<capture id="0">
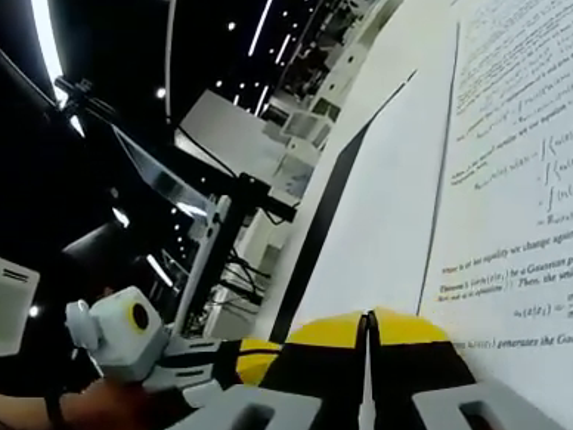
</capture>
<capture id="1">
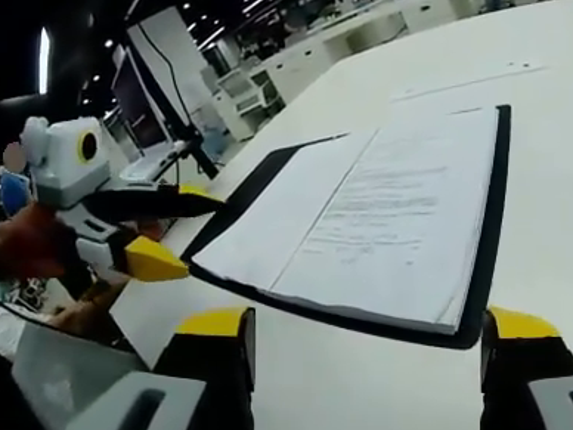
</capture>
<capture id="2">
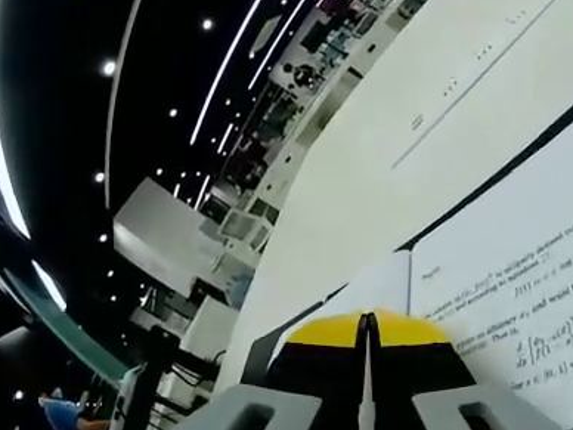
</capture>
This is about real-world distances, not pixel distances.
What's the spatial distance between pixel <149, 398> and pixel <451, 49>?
Roughly 0.614 m.
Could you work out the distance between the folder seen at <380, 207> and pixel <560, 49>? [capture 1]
approx 0.454 m
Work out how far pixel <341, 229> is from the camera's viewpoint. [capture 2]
About 0.328 m.
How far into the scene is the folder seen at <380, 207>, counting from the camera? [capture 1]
Estimated at 0.306 m.
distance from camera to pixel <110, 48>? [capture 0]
It's roughly 2.528 m from the lens.
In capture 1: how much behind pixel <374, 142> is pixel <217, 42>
I'd say 4.392 m.
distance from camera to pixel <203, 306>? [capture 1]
The depth is 0.382 m.
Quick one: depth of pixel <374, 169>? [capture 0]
Around 0.260 m.
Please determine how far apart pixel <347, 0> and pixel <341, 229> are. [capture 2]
Roughly 4.896 m in a straight line.
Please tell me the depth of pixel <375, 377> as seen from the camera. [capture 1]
I'd estimate 0.190 m.
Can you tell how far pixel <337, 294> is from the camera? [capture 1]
The camera is 0.254 m from pixel <337, 294>.
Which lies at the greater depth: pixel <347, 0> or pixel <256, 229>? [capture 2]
Pixel <347, 0> is the farther one.
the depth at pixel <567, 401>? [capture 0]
That's 0.037 m.
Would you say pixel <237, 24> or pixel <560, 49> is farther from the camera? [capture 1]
Pixel <237, 24>.
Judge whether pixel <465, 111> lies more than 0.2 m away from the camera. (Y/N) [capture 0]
N
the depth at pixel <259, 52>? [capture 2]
Approximately 5.256 m.
